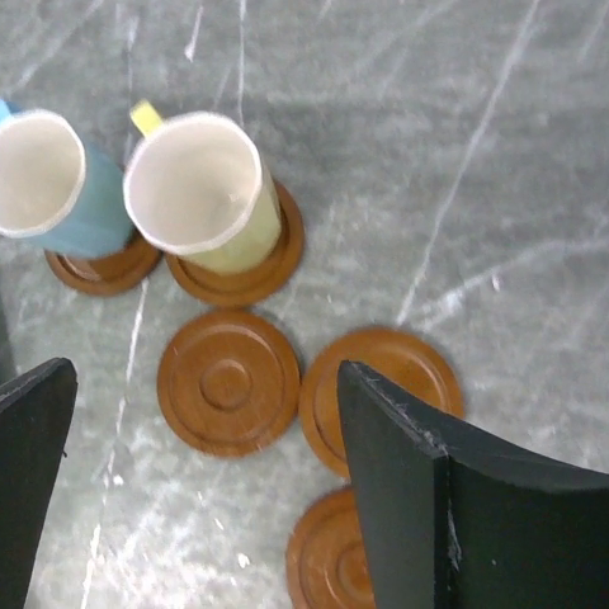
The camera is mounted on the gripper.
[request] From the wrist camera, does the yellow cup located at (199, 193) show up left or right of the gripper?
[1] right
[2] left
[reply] [2] left
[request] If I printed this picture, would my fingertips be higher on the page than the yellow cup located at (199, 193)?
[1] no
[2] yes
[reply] [1] no
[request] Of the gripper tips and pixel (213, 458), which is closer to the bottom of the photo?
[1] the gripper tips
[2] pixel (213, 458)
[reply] [2] pixel (213, 458)
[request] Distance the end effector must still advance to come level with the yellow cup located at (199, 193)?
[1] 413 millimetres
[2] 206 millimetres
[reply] [2] 206 millimetres
